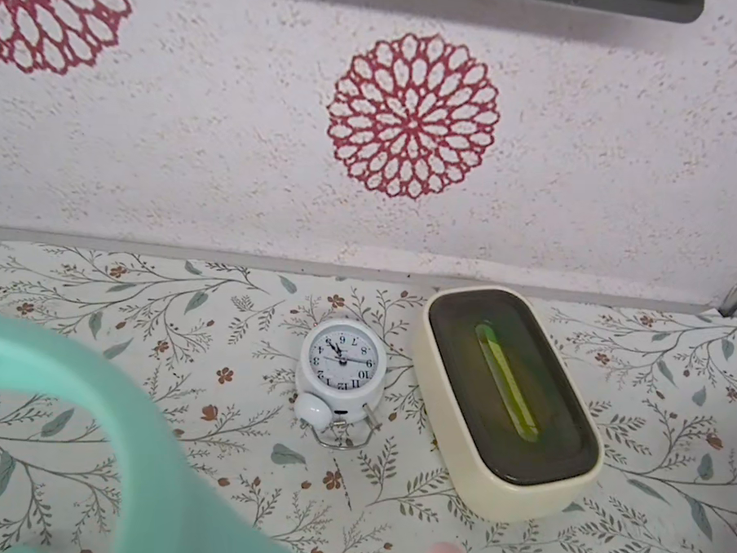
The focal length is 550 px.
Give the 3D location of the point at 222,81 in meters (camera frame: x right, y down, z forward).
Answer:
(-0.143, -0.175, 0.541)

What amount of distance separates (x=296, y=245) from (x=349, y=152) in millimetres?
135

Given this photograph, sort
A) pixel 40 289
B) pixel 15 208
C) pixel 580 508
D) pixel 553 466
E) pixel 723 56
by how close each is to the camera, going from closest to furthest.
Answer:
1. pixel 553 466
2. pixel 580 508
3. pixel 723 56
4. pixel 40 289
5. pixel 15 208

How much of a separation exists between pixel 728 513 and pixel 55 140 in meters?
0.752

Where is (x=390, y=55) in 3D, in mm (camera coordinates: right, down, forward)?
(20, -194, 531)

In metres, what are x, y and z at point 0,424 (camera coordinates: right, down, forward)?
(-0.325, 0.122, 0.468)

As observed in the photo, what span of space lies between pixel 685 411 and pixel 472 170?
1.084 ft

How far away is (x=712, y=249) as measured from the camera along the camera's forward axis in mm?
689

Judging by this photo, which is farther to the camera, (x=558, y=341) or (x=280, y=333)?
(x=558, y=341)

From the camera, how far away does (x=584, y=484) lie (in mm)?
437

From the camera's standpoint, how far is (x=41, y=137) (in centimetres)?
57.0

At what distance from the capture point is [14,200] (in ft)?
2.031

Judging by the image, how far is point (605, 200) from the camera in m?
0.638

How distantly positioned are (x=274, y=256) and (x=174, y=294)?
136mm

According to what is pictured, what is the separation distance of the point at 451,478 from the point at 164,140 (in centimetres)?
43.0

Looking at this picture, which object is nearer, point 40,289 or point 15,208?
point 40,289

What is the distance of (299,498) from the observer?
46.2 cm

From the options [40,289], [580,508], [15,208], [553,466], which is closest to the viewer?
[553,466]

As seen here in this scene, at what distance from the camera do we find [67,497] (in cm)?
43.6

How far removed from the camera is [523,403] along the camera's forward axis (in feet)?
1.568

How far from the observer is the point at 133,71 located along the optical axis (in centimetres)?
53.0

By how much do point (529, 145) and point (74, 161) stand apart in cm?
48.8

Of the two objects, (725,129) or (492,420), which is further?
(725,129)
